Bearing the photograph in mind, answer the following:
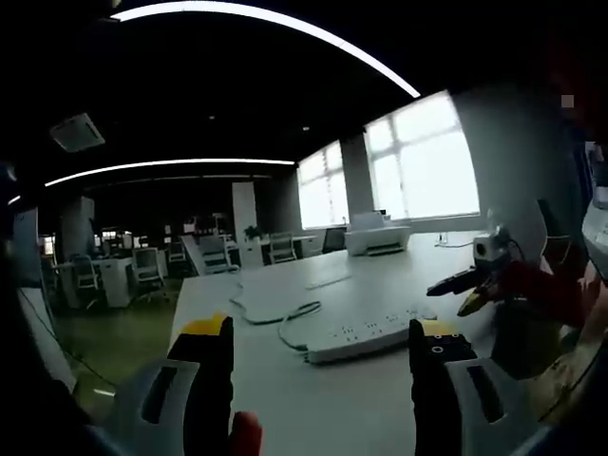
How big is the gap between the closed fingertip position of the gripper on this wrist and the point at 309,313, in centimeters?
39.4

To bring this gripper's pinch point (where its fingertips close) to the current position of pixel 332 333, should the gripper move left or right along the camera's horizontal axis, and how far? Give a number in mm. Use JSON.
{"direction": "right", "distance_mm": 29}

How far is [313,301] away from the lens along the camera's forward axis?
535mm

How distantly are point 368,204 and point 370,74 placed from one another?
7.176ft

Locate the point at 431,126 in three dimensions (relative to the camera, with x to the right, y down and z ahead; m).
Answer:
(1.672, -1.474, 2.267)

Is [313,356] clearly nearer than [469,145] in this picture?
Yes

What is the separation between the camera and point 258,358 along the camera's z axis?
283 mm

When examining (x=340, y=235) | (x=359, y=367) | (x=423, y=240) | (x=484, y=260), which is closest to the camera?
(x=359, y=367)

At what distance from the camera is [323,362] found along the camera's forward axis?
10.56 inches

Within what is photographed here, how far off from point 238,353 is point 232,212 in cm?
595.4

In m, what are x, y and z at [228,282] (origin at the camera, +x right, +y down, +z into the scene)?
(-0.406, 0.250, 0.835)

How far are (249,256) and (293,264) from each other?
2306 mm

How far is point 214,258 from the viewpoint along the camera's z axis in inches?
110.94

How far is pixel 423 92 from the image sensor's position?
215.3 centimetres

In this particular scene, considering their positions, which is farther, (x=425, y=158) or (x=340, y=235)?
(x=340, y=235)

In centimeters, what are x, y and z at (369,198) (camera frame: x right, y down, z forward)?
(92.1, -53.3, 338.3)

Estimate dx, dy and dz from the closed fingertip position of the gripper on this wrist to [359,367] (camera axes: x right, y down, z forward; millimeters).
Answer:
(68, 158, 119)

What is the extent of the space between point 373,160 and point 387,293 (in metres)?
3.12

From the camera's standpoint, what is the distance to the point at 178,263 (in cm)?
417.3

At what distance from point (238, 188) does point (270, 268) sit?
17.251 feet

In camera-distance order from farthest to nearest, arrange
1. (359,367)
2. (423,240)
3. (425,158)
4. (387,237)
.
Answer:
1. (425,158)
2. (423,240)
3. (387,237)
4. (359,367)

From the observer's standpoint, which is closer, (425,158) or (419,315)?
(419,315)

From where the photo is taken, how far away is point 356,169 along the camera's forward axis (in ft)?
11.55

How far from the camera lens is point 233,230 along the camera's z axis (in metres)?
5.65

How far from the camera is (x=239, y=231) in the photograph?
18.563ft

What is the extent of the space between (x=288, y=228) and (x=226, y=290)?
16.083ft

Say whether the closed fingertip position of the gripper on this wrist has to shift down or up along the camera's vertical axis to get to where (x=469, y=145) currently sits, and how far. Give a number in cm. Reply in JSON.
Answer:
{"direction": "up", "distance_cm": 113.8}
